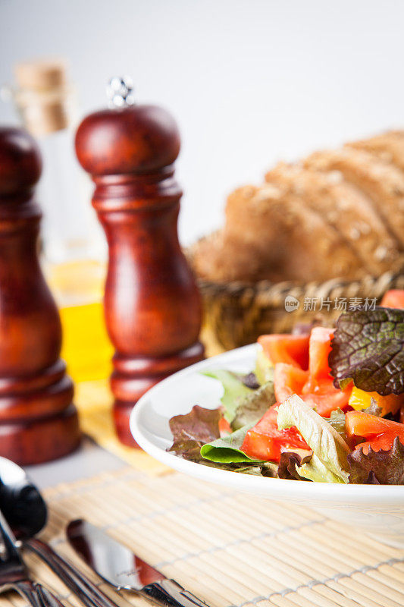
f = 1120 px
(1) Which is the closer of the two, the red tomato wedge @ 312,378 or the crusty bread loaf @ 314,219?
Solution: the red tomato wedge
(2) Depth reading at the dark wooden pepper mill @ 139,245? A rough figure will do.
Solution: 54 centimeters
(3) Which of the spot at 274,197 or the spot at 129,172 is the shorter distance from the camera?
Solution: the spot at 129,172
